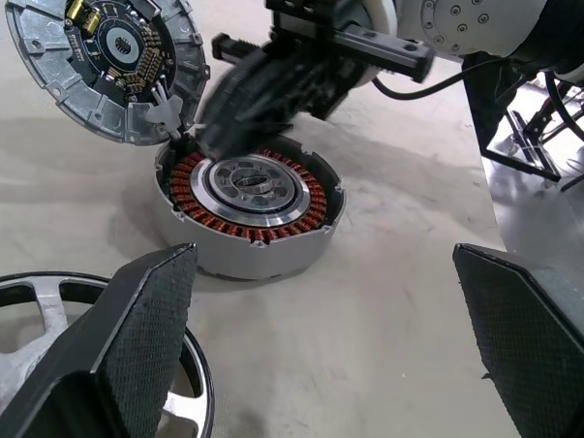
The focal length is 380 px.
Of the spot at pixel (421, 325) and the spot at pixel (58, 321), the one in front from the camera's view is the spot at pixel (58, 321).
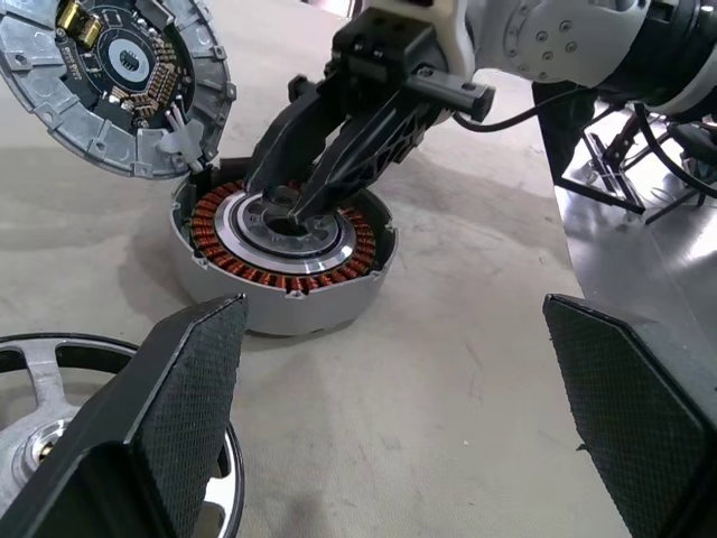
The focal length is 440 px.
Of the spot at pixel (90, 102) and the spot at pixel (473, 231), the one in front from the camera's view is the spot at pixel (90, 102).
